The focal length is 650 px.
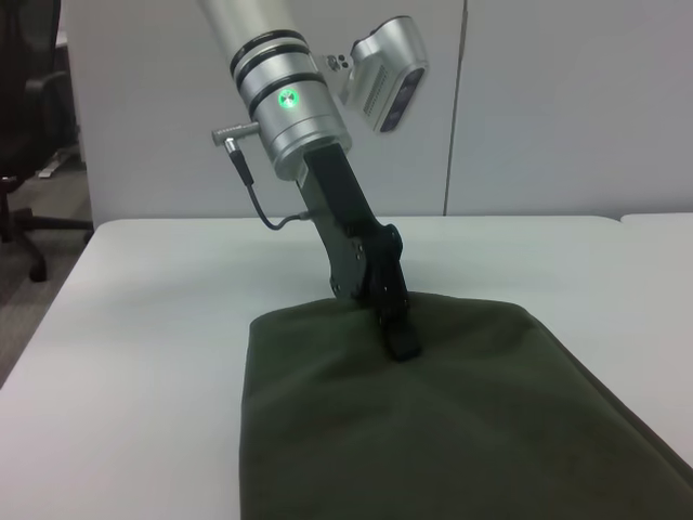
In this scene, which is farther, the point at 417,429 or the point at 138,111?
the point at 138,111

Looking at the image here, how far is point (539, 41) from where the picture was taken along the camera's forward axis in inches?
29.30

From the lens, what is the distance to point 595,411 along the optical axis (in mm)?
399

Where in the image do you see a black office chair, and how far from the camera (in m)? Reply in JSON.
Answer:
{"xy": [22, 108], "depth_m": 2.103}

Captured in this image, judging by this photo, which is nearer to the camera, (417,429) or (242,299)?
(417,429)

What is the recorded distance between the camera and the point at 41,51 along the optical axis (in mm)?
2214

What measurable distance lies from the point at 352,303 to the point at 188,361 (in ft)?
0.433

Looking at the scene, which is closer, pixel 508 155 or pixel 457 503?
pixel 457 503

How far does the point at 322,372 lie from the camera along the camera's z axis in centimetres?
42.2

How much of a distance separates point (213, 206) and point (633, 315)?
1.487 feet

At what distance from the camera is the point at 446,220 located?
783mm

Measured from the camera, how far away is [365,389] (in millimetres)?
407

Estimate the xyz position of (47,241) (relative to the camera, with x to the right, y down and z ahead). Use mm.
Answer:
(-1122, -76, 2429)

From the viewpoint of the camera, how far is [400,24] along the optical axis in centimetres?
47.9

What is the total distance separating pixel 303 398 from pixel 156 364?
0.122m

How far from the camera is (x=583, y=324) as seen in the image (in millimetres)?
535

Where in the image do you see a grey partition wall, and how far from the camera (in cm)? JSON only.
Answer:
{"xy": [541, 108], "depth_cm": 77.5}

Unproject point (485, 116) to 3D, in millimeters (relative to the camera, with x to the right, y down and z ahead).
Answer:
(154, -169, 766)

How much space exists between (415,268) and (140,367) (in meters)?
0.283
